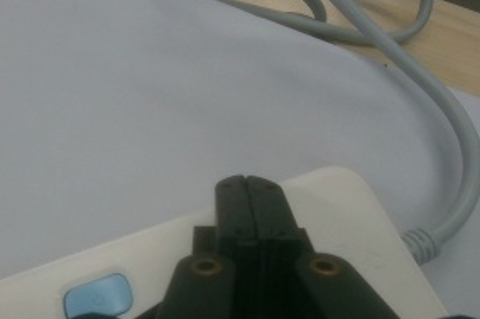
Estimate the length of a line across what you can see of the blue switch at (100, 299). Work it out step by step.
True size ≈ 1.7 cm
Endpoints: (66, 311), (129, 290)
Size in pixels = √((129 - 66)² + (311 - 290)²) = 66 px
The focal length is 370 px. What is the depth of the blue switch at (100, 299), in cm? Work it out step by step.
Distance = focal length × true size / size in pixels = 370 × 1.7 / 66 = 9.5 cm
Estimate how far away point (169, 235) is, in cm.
11.1
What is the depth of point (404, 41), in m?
0.217
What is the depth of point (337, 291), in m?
0.064
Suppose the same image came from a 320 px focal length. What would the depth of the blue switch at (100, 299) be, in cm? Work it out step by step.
Distance = focal length × true size / size in pixels = 320 × 1.7 / 66 = 8.2 cm
